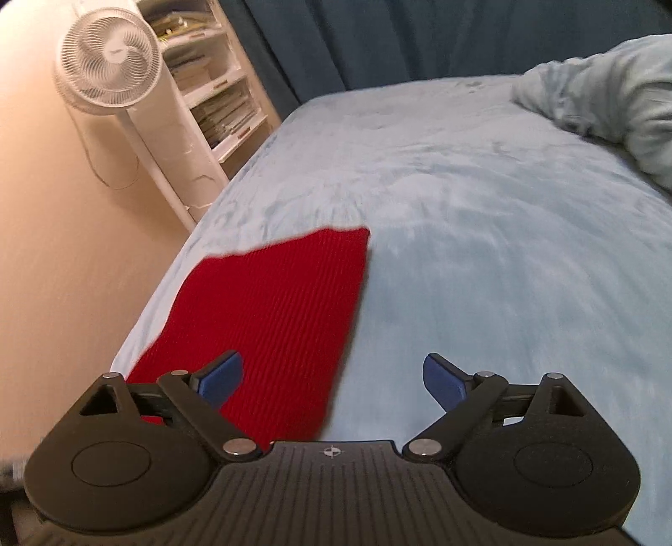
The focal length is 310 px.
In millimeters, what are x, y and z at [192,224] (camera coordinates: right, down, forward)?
(-484, -200, 1004)

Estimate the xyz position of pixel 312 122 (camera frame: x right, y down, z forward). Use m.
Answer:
(-0.072, -0.560, 1.004)

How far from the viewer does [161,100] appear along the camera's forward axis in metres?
0.799

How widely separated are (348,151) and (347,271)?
0.471 m

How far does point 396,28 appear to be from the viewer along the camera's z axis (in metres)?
0.914

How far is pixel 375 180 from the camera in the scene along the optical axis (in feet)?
1.958

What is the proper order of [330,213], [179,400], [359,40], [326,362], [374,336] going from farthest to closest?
[359,40], [330,213], [374,336], [326,362], [179,400]

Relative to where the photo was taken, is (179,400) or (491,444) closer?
(491,444)

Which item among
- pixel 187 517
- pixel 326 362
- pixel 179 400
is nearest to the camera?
pixel 187 517

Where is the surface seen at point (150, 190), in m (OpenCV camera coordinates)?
(-0.691, -0.344, 1.013)

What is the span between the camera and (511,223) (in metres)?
0.408

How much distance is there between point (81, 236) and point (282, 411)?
918 mm

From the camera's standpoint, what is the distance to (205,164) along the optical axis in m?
1.013

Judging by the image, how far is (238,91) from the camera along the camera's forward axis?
1146mm

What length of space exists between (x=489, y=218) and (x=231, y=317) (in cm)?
38.9

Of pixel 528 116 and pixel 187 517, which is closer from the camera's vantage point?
pixel 187 517

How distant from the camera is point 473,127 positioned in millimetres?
666

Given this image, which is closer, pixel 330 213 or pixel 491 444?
pixel 491 444

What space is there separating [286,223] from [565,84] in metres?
0.770

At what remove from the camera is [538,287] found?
32.7cm

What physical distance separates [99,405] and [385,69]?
4.503 feet

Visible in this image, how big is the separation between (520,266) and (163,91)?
108.2 centimetres

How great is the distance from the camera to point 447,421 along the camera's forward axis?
0.218ft
